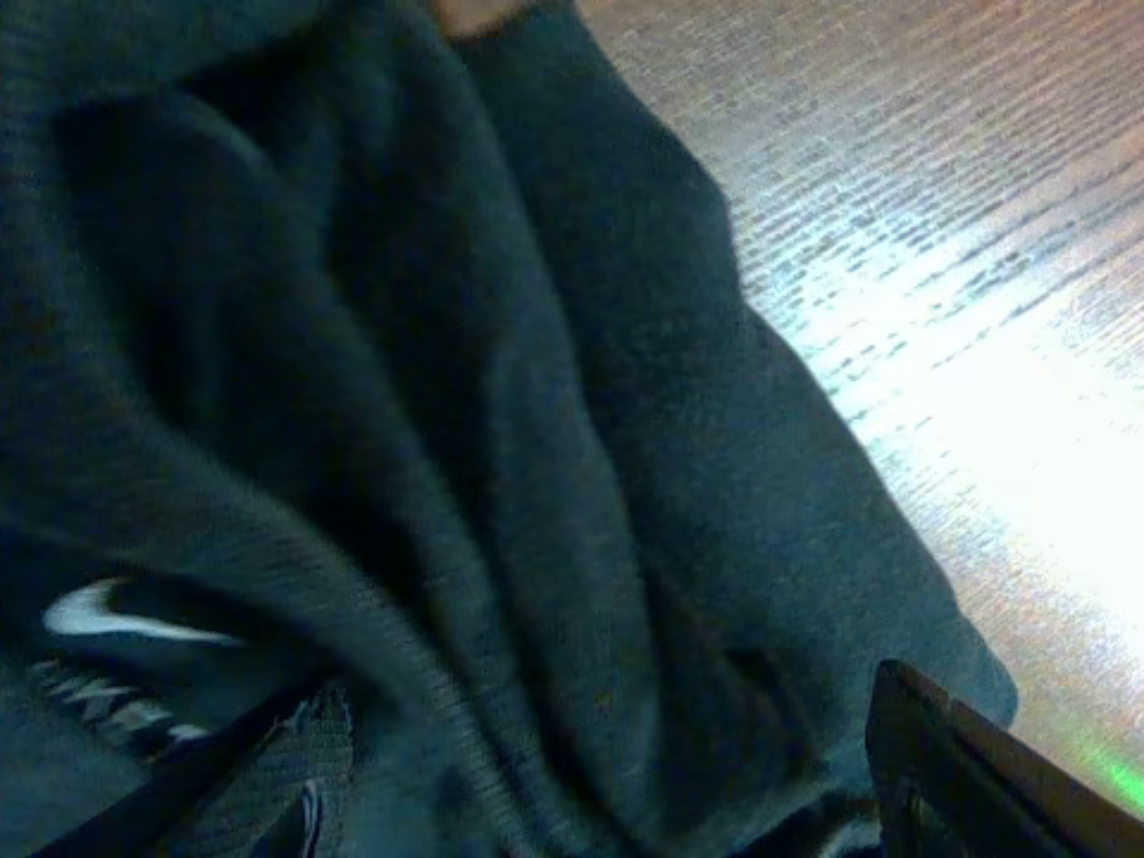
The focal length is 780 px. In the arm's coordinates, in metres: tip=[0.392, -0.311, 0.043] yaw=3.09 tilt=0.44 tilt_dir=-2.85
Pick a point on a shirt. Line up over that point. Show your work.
Shirt: at (446, 430)
Going straight down, the gripper lands at: (533, 594)
Gap right in the image: about -0.010 m
Gap up in the image: about 0.026 m
Image right, in the arm's axes = (cos(yaw), sin(yaw)) = (cos(3.09), sin(3.09)) = (-0.999, 0.052)
Image up, in the arm's axes = (-sin(yaw), cos(yaw)) = (-0.052, -0.999)
Move = gap right * image right + gap up * image up = -0.010 * (-0.999, 0.052) + 0.026 * (-0.052, -0.999) = (0.009, -0.026) m
Target = tip + move = (0.392, -0.311) + (0.009, -0.026) = (0.401, -0.337) m
Distance to move = sqrt(0.009^2 + (-0.026)^2) = 0.028 m
Lined up to begin with (within 0.02 m)? 0.028 >= 0.02, so no
